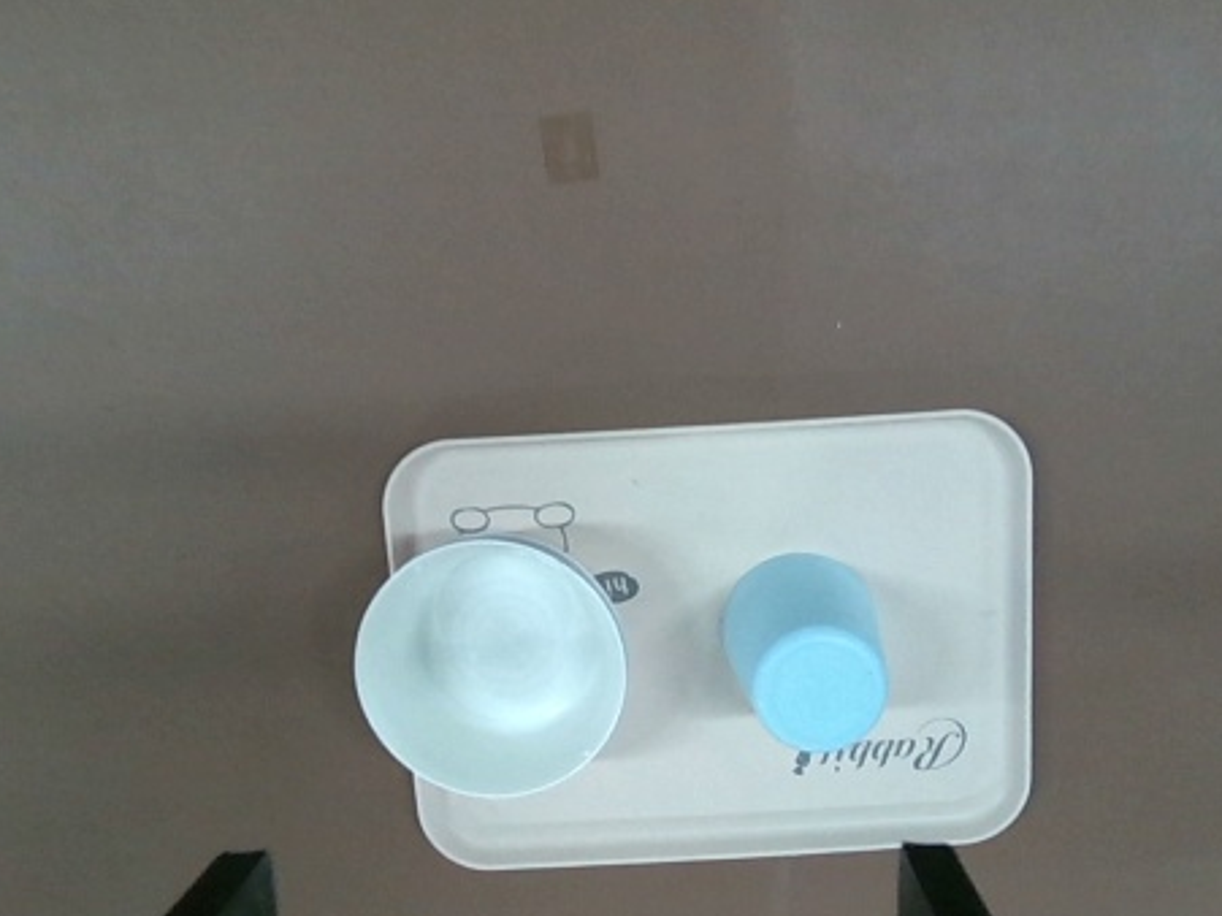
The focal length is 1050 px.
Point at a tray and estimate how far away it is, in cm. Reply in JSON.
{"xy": [911, 497], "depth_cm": 50.1}
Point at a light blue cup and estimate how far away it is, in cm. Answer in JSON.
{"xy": [803, 649], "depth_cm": 42.9}
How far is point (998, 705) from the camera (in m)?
0.520
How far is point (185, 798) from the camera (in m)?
0.535
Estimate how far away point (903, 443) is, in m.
0.496
